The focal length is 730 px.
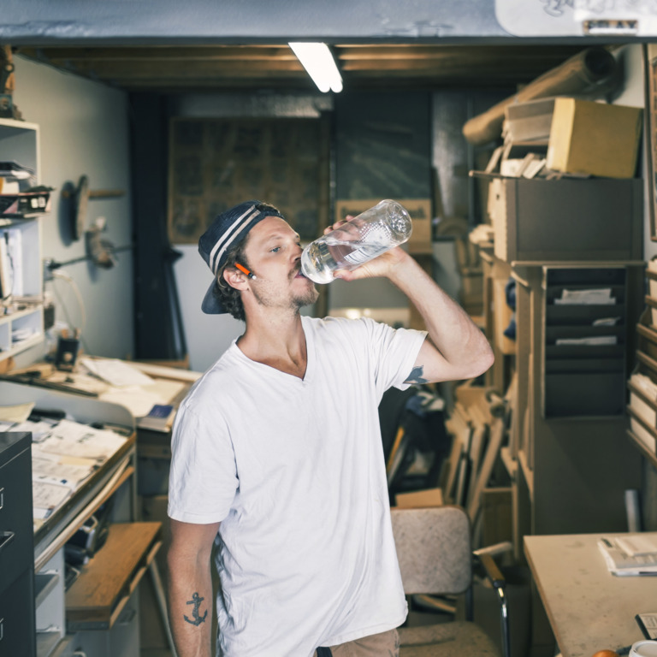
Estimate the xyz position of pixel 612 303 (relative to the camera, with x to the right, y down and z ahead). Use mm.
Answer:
(1141, -102, 2938)

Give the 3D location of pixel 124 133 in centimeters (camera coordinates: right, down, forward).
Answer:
(-172, -165, 615)

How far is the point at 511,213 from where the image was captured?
3121 mm

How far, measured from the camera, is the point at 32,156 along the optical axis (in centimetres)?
291

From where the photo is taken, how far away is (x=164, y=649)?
3467mm

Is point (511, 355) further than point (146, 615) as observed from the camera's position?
Yes

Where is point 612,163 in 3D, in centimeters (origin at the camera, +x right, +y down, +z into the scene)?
(117, -68, 301)

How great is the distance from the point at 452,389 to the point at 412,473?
6.42ft

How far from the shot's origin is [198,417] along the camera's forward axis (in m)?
1.66

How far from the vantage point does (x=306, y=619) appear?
1656 millimetres

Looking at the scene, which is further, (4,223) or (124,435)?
(124,435)

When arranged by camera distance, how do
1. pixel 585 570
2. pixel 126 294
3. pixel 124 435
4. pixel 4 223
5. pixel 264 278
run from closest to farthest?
pixel 264 278 → pixel 585 570 → pixel 4 223 → pixel 124 435 → pixel 126 294

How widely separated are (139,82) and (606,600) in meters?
4.90

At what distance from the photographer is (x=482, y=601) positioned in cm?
329

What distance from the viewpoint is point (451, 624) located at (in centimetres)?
250

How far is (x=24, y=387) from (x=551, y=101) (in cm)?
265

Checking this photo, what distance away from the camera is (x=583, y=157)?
2955mm

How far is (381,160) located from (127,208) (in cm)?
222

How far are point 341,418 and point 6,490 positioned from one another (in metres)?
0.80

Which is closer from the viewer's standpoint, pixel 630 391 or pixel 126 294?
pixel 630 391

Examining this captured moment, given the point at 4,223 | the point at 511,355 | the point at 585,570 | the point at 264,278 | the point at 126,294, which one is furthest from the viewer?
the point at 126,294

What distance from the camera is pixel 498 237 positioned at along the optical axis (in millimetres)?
3502

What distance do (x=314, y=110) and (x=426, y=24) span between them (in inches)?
217
